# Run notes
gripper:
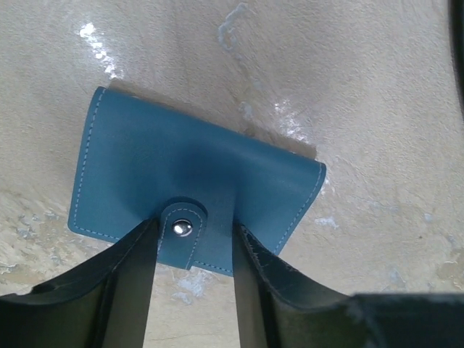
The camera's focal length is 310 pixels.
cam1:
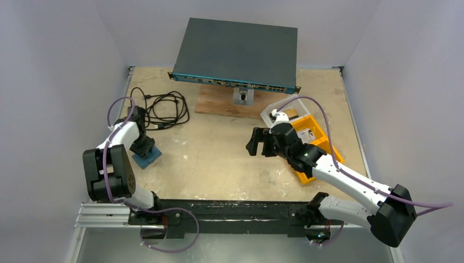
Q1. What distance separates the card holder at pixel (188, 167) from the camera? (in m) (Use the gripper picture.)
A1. 0.134 metres.

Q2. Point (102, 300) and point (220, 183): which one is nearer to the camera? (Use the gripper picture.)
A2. Point (102, 300).

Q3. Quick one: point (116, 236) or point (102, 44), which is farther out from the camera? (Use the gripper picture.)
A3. Point (116, 236).

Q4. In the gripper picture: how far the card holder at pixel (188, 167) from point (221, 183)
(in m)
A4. 0.016 metres.

